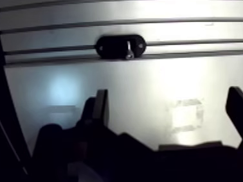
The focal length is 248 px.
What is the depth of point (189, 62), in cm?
53.1
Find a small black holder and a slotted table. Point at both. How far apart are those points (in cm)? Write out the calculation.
Small black holder: pixel (111, 44), depth ≈ 50.6 cm
Slotted table: pixel (227, 13), depth ≈ 49.8 cm
Gap across the image ≈ 26.1 cm
Depth gap = 50.6 - 49.8 = 0.8 cm
Total distance = √(gap across the image² + depth gap²) = √(26.1² + 0.8²) = 26.1 cm
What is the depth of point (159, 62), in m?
0.528
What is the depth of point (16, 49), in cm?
51.0
